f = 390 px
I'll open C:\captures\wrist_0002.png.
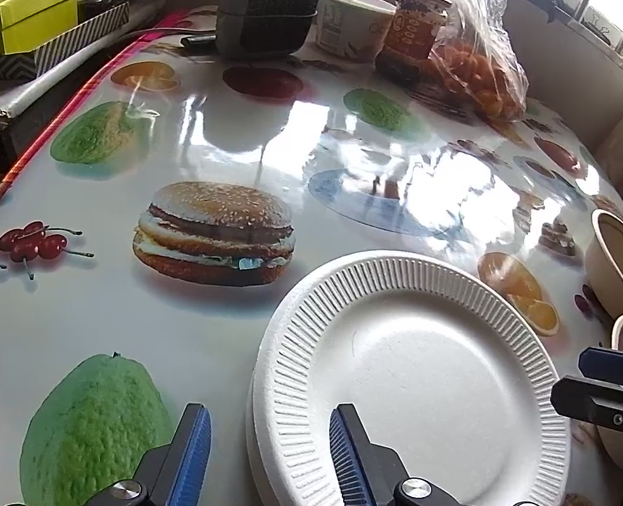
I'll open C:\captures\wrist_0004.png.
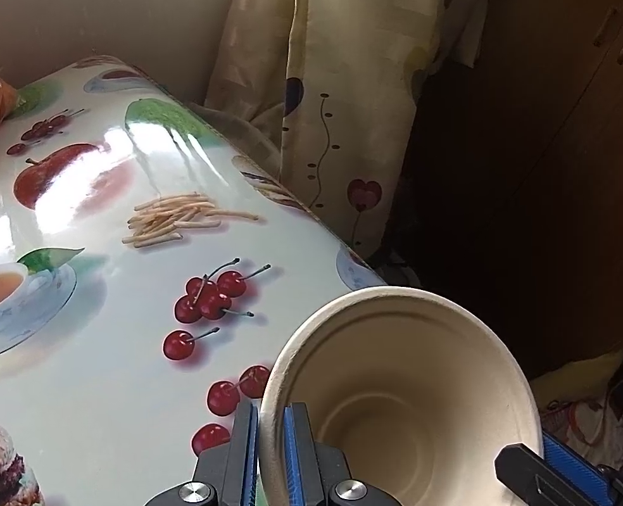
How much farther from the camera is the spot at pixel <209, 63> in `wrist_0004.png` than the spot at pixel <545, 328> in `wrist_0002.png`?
337mm

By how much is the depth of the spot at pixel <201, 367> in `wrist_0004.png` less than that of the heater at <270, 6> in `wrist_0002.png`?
154mm

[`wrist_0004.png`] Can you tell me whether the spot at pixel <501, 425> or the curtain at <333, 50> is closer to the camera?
the spot at pixel <501, 425>

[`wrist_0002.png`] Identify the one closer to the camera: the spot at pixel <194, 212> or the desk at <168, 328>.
the desk at <168, 328>

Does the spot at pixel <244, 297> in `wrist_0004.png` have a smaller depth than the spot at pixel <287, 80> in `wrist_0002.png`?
yep

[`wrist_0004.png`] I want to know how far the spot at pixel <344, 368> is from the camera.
163mm

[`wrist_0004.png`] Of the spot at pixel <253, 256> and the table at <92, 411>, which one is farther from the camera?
the spot at pixel <253, 256>

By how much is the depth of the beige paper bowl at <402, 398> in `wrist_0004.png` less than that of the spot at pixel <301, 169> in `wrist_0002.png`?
104mm

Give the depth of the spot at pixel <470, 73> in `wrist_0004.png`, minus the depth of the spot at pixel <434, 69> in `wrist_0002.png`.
243mm

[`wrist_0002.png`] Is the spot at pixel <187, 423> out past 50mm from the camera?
yep

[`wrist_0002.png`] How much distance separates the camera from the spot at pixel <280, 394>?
142mm

